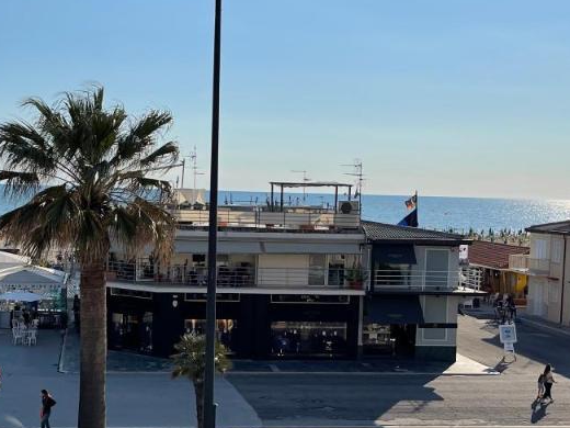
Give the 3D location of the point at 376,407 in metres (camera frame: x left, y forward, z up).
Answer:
(-3.12, 32.02, -6.64)

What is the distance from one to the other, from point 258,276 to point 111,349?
7.40m

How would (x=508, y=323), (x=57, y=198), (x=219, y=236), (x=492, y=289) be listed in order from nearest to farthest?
(x=57, y=198) < (x=219, y=236) < (x=508, y=323) < (x=492, y=289)

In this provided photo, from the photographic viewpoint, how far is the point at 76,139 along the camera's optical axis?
18114 mm

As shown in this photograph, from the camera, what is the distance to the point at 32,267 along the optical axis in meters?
47.2

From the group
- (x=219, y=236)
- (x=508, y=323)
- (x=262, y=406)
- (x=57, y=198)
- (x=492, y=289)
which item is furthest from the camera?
(x=492, y=289)

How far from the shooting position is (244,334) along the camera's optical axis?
3974 centimetres

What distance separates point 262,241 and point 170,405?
36.2 feet

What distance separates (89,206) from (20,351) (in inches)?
941

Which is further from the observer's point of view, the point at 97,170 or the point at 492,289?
the point at 492,289

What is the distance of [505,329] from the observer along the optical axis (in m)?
43.0

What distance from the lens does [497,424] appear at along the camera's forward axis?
30.7 meters

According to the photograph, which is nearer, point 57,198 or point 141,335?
point 57,198

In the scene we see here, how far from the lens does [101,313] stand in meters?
18.8

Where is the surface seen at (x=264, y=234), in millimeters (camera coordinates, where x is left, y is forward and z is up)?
(891, 40128, -889)

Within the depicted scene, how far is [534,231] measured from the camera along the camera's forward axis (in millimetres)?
58048

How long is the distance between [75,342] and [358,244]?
1368 cm

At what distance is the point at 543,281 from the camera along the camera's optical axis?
57581mm

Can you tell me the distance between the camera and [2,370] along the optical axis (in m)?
35.2

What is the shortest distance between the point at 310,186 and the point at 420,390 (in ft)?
40.4

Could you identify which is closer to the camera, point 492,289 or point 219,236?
point 219,236

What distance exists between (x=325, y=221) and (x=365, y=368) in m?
7.16

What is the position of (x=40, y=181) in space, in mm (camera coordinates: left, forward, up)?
(4865, 18336, 639)
